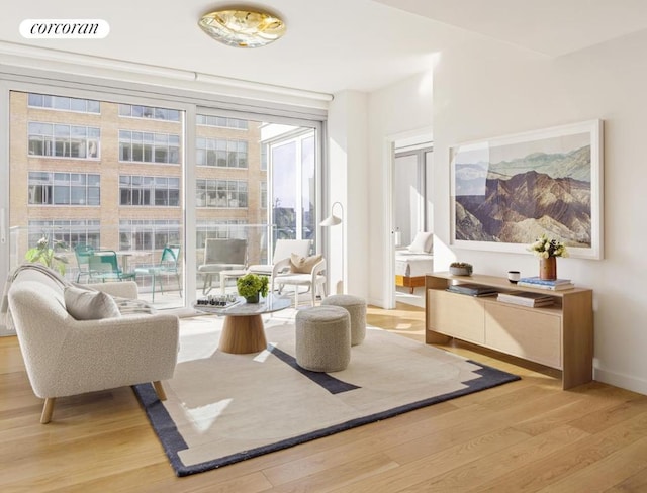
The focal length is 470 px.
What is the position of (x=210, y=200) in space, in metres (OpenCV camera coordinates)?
(-1.36, -0.55, 5.69)

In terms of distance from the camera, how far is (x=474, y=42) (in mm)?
4250

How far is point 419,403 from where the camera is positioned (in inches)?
114

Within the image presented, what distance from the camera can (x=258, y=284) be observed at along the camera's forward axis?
13.3ft

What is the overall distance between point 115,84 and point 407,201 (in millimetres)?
5548

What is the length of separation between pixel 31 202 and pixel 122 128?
1203 millimetres

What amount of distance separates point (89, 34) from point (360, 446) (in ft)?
13.2

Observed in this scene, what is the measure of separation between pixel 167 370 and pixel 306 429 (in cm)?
93

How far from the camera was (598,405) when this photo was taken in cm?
291

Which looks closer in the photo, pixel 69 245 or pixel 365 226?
pixel 69 245

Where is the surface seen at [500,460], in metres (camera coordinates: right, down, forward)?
(0.84, 1.01, 2.24)

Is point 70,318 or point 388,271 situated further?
point 388,271

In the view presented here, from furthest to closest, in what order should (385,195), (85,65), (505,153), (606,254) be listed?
(385,195) → (85,65) → (505,153) → (606,254)

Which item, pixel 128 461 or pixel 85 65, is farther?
pixel 85 65

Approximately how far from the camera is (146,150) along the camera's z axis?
5328 millimetres

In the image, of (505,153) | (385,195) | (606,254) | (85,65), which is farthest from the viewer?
(385,195)

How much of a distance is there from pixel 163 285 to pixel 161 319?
285 cm

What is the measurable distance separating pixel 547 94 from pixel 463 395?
2370 millimetres

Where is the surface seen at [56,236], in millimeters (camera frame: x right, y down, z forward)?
(-2774, -100, 4902)

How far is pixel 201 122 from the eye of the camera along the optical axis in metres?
5.64

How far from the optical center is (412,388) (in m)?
3.15

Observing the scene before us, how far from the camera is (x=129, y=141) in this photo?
17.2 feet

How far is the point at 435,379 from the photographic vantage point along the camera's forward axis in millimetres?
3334
